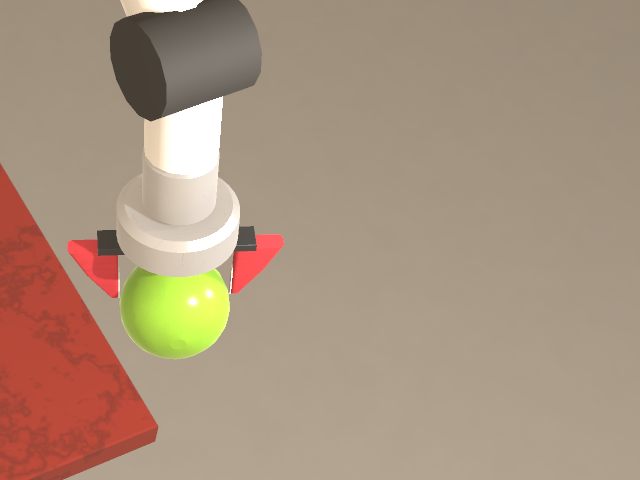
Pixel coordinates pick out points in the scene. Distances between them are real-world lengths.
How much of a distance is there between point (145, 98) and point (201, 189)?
8.1 centimetres

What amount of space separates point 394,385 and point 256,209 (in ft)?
1.439

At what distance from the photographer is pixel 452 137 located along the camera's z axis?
8.663ft

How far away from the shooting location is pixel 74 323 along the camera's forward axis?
47.55 inches

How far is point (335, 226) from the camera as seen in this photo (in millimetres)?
2410

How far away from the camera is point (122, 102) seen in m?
2.500

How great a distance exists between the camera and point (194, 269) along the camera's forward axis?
0.779 metres

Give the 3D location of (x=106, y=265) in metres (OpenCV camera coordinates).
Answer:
(-0.135, 0.016, 0.812)

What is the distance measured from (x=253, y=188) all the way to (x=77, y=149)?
33.6 centimetres

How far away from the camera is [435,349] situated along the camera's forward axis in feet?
7.451

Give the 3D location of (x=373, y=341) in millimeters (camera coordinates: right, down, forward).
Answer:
(94, 178, 2253)

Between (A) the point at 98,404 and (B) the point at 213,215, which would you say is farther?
(A) the point at 98,404

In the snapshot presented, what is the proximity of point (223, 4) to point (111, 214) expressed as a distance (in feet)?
5.410

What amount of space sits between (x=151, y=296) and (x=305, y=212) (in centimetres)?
160.5

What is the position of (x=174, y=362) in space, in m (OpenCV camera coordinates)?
(-0.242, 0.204, 2.134)

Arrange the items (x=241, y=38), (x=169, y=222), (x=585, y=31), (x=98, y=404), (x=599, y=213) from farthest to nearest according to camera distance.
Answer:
(x=585, y=31)
(x=599, y=213)
(x=98, y=404)
(x=169, y=222)
(x=241, y=38)

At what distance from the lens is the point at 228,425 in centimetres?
207.7

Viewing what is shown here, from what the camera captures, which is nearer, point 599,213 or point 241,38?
point 241,38

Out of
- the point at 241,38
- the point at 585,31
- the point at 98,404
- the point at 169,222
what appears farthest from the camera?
the point at 585,31

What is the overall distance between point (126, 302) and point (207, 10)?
0.735 ft

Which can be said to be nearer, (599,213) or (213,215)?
(213,215)

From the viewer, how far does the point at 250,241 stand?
2.672 feet

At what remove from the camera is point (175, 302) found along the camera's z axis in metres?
0.814
